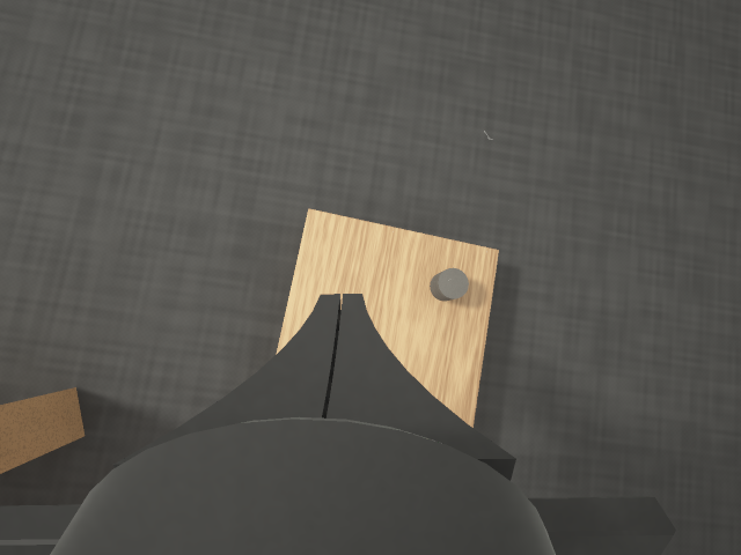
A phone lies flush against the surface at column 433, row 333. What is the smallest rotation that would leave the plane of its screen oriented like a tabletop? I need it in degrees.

0

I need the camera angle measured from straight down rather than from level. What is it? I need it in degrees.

10

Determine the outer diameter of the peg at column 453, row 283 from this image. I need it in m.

0.016

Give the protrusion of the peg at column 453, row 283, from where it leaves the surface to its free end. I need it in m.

0.017

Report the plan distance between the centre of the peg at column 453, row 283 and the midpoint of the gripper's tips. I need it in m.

0.062

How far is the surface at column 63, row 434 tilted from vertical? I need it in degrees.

0

